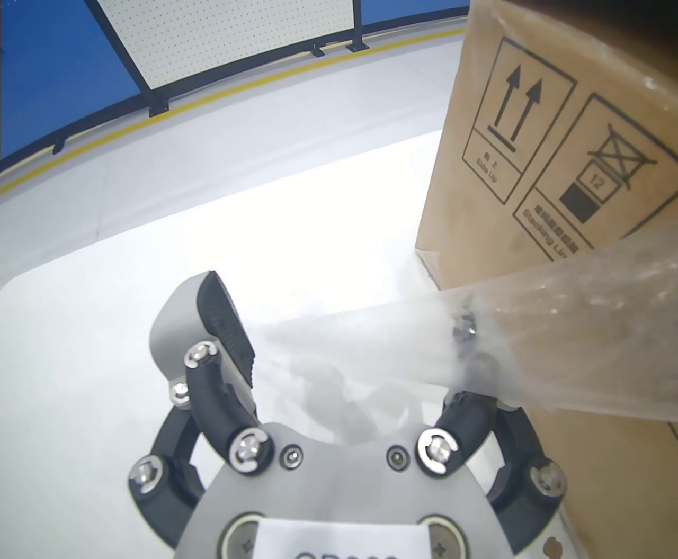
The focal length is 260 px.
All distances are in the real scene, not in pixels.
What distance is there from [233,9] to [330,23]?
637 millimetres

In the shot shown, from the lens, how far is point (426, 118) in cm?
133.8

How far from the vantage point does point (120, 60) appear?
4.366ft

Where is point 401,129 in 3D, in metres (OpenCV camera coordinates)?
(0.294, -0.784, 1.304)

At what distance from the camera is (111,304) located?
0.22 metres

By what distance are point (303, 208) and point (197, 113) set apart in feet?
6.09

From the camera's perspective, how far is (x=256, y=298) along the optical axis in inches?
8.49

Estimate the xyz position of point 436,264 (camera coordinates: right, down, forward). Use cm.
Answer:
(6.8, -1.1, 18.9)

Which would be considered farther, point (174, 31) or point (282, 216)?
point (174, 31)

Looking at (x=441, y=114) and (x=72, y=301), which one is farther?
(x=441, y=114)

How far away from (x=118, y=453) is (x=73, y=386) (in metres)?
0.07

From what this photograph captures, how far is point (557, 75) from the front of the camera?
0.218 feet

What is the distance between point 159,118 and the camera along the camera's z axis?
1.56 m

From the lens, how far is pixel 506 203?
0.10 m

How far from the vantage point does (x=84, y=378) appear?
194 mm

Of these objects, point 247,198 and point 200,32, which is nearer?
point 247,198

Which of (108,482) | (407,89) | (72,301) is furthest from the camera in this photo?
(407,89)

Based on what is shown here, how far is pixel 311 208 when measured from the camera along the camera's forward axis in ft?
0.84

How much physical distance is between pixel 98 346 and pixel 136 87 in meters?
2.11

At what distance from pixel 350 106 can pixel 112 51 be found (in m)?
1.41

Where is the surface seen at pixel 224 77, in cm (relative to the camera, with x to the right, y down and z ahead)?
(-82.7, -138.0, 164.1)

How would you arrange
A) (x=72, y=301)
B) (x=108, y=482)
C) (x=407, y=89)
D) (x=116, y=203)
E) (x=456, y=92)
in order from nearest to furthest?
(x=456, y=92) → (x=108, y=482) → (x=72, y=301) → (x=116, y=203) → (x=407, y=89)

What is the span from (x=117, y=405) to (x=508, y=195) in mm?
287
